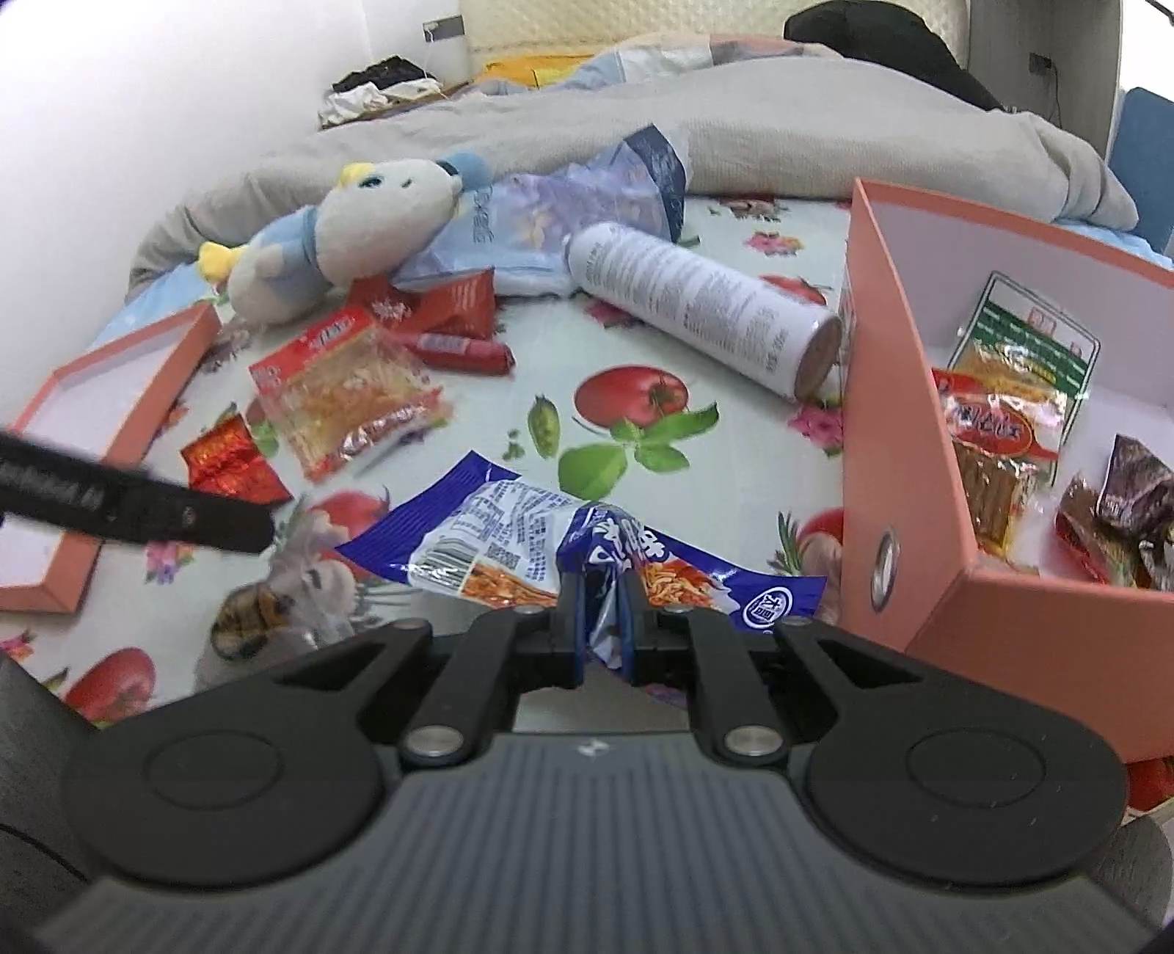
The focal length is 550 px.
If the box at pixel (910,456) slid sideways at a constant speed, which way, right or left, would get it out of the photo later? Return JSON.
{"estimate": "left"}
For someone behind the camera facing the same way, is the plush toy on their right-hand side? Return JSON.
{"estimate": "no"}
